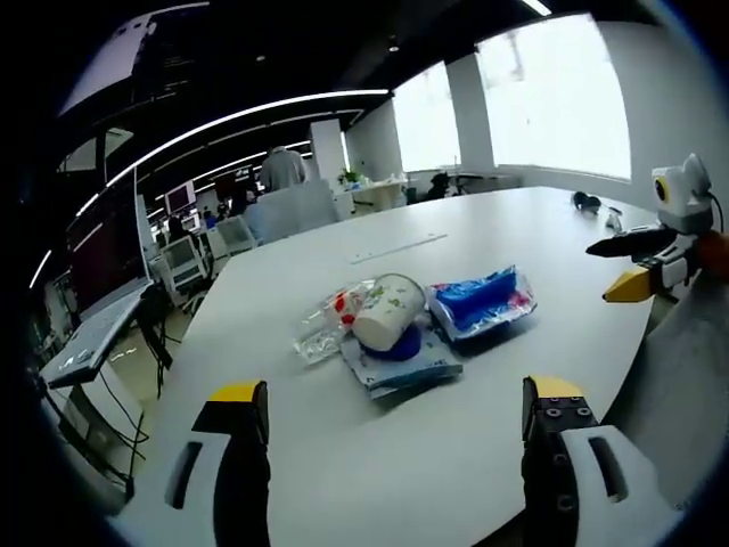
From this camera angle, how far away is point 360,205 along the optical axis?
5272mm

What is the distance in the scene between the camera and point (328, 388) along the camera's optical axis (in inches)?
9.94

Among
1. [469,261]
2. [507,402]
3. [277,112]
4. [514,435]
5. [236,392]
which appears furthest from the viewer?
[277,112]

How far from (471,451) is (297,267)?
0.61 m

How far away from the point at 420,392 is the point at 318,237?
0.81 m

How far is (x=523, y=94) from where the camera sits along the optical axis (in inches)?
67.88

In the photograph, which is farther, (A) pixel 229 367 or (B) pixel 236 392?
(A) pixel 229 367

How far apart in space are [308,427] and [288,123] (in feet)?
19.55

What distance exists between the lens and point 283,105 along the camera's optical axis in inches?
133.96

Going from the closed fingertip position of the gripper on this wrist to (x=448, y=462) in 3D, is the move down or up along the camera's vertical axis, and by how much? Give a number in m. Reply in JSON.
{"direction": "down", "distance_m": 0.101}

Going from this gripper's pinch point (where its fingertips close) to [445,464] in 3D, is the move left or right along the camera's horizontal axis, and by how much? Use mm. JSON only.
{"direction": "right", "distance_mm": 51}

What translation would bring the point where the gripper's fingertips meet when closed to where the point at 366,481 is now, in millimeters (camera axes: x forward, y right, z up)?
(24, -15, -117)

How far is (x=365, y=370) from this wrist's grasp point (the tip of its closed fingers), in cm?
13.9

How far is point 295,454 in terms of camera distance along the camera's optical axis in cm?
17.4

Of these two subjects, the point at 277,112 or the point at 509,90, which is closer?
the point at 509,90

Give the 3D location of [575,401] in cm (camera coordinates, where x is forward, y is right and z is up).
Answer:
(6.6, 7.7, -5.0)

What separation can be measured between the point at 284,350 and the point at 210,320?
27.9 centimetres

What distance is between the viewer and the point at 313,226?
133.9 cm

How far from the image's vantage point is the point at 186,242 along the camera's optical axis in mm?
1978

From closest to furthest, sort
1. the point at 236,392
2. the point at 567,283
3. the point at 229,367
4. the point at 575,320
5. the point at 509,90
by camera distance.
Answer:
the point at 236,392 → the point at 575,320 → the point at 229,367 → the point at 567,283 → the point at 509,90

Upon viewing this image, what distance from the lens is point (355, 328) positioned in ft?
0.88

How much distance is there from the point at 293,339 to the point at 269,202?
3.693 ft

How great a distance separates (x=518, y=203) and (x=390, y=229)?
0.69 meters

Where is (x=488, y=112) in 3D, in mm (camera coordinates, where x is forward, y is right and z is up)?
(2203, 1218, 2026)

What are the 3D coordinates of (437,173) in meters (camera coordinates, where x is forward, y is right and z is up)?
(2.621, 0.603, 1.260)

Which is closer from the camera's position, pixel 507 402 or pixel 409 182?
pixel 507 402

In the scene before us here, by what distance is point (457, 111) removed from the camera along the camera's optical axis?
103.27 inches
